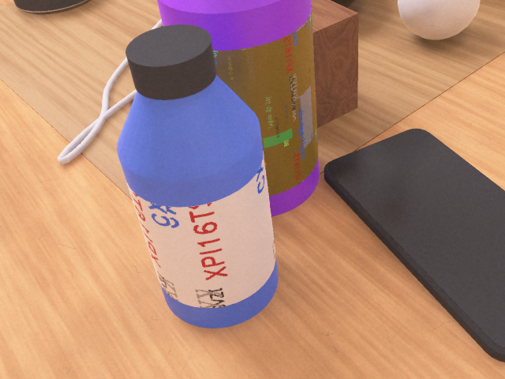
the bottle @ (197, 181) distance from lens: 21.1 cm
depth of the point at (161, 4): 25.8 cm
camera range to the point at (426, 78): 40.2 cm
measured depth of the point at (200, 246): 23.2 cm
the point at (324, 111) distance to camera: 36.9 cm
